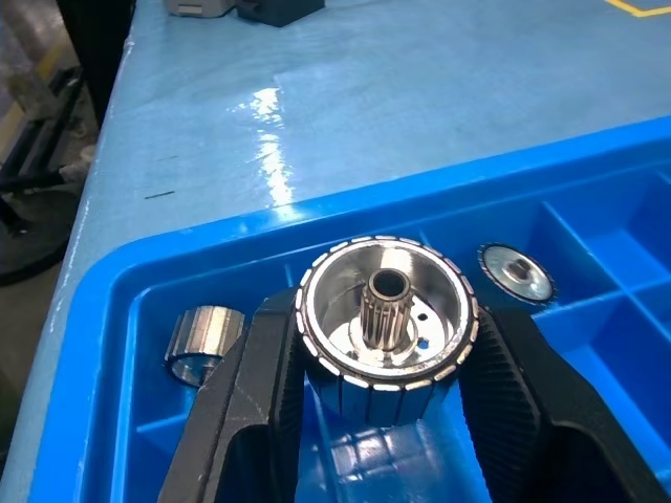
Distance of the knurled metal roller at column 385, row 310 from the lens? (Unit: cm)
Answer:
8
pixel column 336, row 376 or pixel column 339, row 200 nearer to camera
Answer:
pixel column 336, row 376
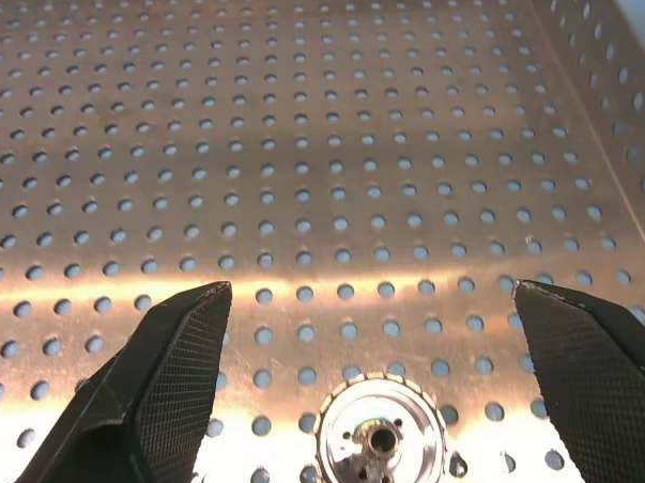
Distance of pixel column 348, row 298 from the lens? (Unit: cm)
Answer:
21
pixel column 568, row 359 or pixel column 19, row 389 nearer to camera
Answer:
pixel column 568, row 359
